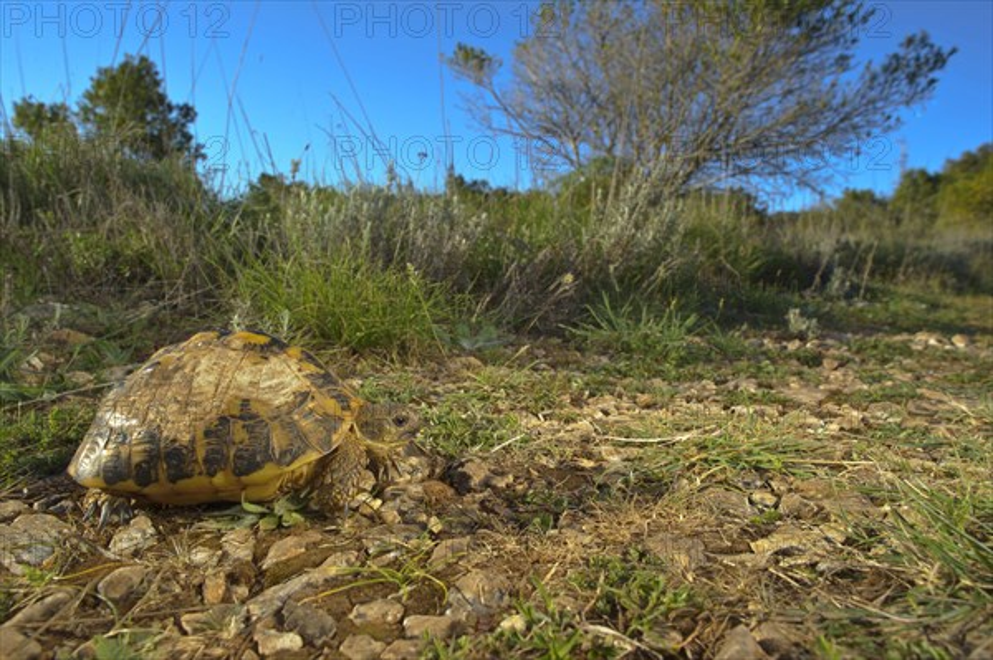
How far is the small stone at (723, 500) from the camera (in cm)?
29.6
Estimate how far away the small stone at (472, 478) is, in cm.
33.6
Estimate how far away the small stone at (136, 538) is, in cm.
27.1
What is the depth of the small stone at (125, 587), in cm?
23.4
